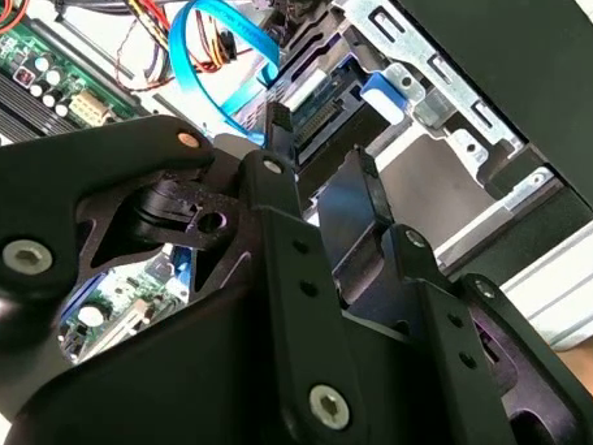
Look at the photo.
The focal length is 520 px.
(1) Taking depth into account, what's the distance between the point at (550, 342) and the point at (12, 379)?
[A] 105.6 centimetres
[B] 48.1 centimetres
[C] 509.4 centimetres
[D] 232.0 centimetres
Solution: B
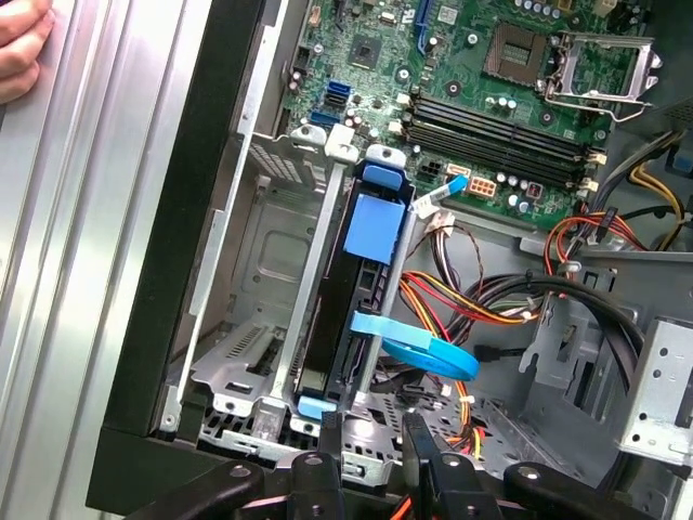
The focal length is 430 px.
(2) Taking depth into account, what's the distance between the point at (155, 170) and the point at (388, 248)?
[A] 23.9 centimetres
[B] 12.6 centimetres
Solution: A
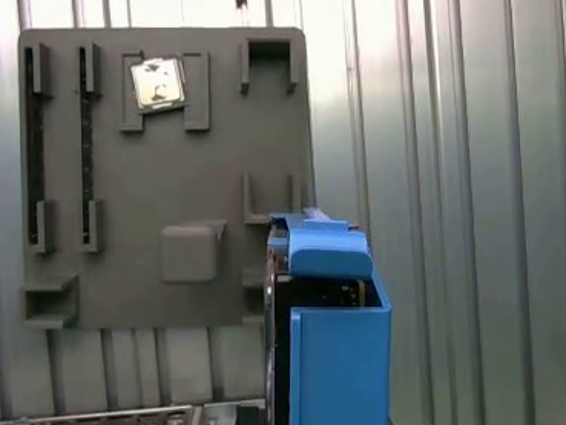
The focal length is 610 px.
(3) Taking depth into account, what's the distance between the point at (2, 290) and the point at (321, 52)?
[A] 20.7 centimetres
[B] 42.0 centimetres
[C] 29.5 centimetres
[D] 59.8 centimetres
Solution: C
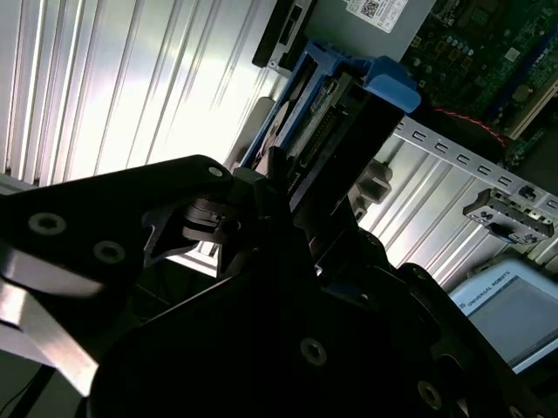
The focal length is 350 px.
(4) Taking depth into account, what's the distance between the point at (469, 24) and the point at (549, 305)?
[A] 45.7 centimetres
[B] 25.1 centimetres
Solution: A
